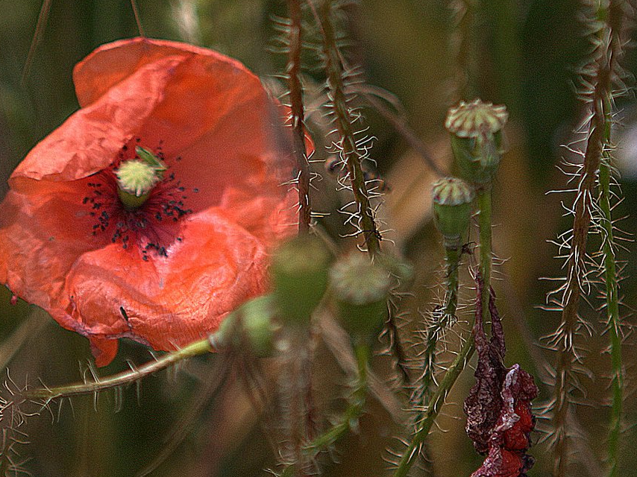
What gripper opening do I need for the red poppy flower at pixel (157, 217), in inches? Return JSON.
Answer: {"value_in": 2.5}
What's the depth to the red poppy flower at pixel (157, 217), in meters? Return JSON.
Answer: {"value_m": 0.298}
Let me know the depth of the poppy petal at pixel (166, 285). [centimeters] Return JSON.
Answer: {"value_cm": 26.3}
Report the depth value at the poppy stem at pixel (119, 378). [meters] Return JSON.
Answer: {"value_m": 0.217}
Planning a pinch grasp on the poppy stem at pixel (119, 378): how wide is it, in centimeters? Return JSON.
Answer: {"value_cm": 0.2}
